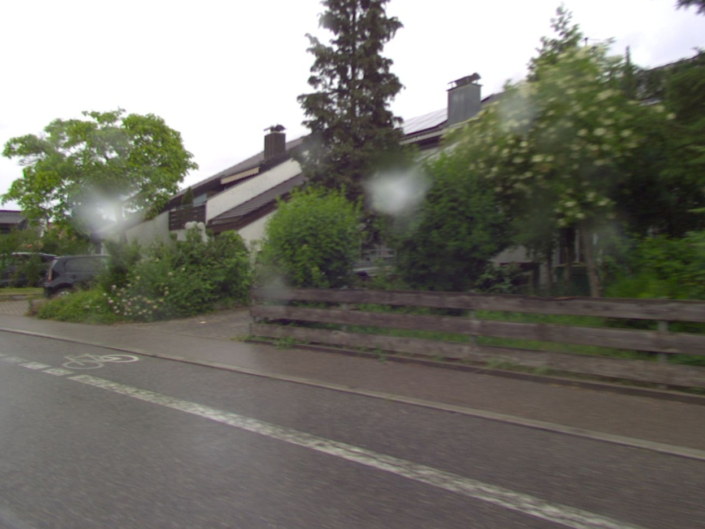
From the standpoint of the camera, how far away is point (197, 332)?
1036 centimetres

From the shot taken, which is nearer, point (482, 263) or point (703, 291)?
point (703, 291)

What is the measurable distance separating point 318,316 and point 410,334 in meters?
1.56

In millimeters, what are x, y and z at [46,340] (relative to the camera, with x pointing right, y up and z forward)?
(-5552, -1337, 10028)

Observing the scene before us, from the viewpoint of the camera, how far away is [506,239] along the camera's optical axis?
28.1 feet

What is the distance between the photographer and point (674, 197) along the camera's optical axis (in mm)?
9187

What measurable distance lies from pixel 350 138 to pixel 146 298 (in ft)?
22.1

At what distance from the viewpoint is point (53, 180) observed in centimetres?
1948

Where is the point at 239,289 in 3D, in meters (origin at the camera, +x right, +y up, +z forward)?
(-2.83, -0.61, 13.97)

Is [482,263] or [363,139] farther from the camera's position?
[363,139]

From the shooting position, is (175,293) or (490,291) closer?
(490,291)

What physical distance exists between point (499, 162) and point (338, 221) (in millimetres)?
2606

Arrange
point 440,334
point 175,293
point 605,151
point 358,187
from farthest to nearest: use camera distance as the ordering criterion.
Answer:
point 358,187, point 175,293, point 605,151, point 440,334

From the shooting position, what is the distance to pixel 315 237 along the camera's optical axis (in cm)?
906

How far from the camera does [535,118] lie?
7.69 meters

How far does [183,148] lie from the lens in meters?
24.1

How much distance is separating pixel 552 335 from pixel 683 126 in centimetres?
389

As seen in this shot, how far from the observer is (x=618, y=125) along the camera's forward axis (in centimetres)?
785

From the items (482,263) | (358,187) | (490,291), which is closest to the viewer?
(490,291)

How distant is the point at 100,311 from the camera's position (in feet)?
40.6

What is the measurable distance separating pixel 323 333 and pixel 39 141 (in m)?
18.2

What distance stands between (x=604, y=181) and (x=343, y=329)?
441cm

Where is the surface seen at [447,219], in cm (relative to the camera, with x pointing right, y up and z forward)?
(135, 63, 806)
